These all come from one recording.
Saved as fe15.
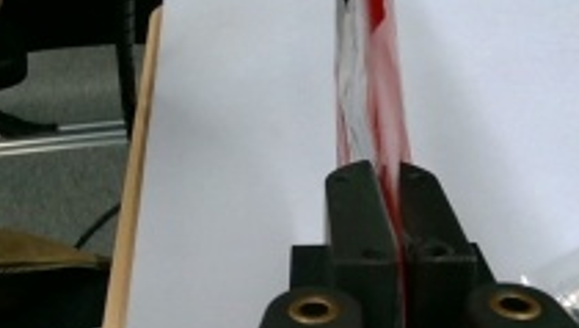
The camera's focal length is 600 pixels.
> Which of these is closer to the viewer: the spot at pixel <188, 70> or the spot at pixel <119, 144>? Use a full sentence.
In the comparison between the spot at pixel <188, 70> and the spot at pixel <119, 144>, the closer to the camera is the spot at pixel <188, 70>.
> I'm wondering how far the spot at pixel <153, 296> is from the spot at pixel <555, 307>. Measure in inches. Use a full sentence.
The actual distance between the spot at pixel <555, 307> and the spot at pixel <153, 296> is close to 9.6 in.
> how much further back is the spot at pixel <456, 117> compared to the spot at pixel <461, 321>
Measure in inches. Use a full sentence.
The range offset of the spot at pixel <456, 117> beyond the spot at pixel <461, 321> is 11.6 in.
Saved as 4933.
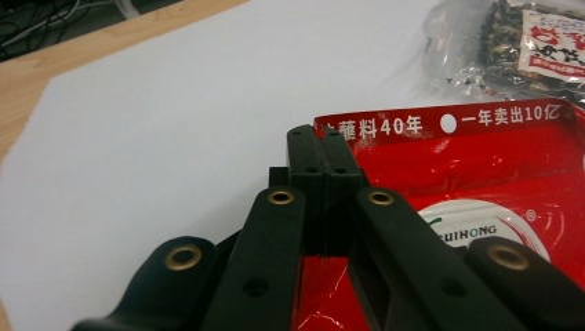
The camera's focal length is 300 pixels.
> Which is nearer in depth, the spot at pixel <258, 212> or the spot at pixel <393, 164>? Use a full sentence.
Between the spot at pixel <258, 212> and the spot at pixel <393, 164>, the one closer to the camera is the spot at pixel <258, 212>.
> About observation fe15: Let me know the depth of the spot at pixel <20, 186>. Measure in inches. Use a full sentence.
The camera sees the spot at pixel <20, 186> at a depth of 52.0 in.
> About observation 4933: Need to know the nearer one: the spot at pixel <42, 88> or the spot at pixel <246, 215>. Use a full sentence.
From the camera's viewpoint, the closer of the spot at pixel <42, 88> and the spot at pixel <246, 215> is the spot at pixel <246, 215>.
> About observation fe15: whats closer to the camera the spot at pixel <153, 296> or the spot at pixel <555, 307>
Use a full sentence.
In the comparison between the spot at pixel <153, 296> and the spot at pixel <555, 307>, the closer to the camera is the spot at pixel <555, 307>.
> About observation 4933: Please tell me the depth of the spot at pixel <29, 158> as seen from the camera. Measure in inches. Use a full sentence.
The z-distance from the camera to the spot at pixel <29, 158> is 7.7 in.
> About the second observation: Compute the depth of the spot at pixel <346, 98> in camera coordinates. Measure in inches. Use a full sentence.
The camera is separated from the spot at pixel <346, 98> by 9.2 in.
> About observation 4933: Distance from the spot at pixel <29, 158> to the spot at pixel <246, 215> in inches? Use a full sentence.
distance from the spot at pixel <246, 215> to the spot at pixel <29, 158> is roughly 5.9 in
